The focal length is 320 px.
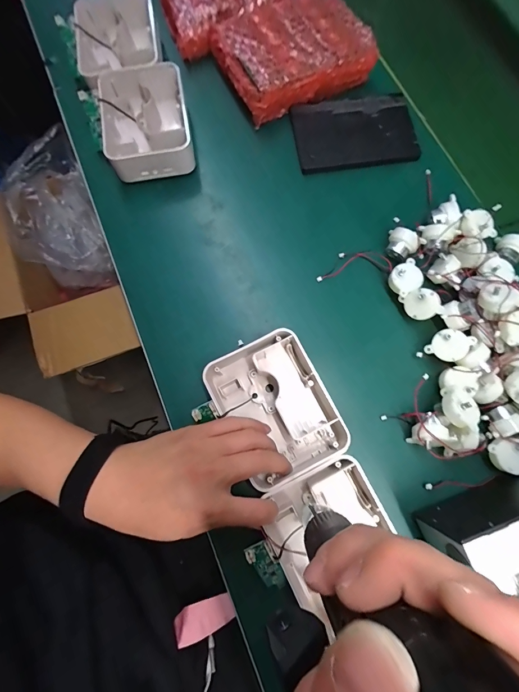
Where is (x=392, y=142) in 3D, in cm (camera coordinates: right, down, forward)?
(16.4, -25.2, 39.5)

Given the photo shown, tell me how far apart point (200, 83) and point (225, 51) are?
67mm

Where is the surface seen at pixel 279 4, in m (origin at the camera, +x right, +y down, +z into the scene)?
(0.025, -0.433, 0.405)

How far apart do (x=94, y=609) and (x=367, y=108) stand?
0.623 m

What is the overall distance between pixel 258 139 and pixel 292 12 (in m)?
0.154

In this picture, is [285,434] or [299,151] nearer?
[285,434]

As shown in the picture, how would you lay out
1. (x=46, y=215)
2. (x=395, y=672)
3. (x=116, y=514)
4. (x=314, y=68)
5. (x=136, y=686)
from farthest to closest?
(x=46, y=215), (x=314, y=68), (x=136, y=686), (x=116, y=514), (x=395, y=672)

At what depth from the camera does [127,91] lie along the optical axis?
406mm

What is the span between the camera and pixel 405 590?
0.341 feet

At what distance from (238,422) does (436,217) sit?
1.023 ft

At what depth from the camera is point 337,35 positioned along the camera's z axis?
39.3 cm

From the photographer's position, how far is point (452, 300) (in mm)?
338

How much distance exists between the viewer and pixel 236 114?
1.385 ft

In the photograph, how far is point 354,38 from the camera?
39.4 cm

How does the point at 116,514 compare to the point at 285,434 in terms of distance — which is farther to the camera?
the point at 285,434

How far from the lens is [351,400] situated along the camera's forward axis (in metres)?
0.355

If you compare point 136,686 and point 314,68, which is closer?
point 136,686

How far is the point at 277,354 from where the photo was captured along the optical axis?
0.338 metres

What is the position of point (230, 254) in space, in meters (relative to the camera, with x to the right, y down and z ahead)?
(-0.034, -0.107, 0.373)

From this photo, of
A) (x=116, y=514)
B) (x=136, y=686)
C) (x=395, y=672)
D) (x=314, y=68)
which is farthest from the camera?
(x=314, y=68)

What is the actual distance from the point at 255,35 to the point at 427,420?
48.5 cm

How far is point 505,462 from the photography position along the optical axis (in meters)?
0.296

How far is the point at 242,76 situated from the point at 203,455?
1.419ft
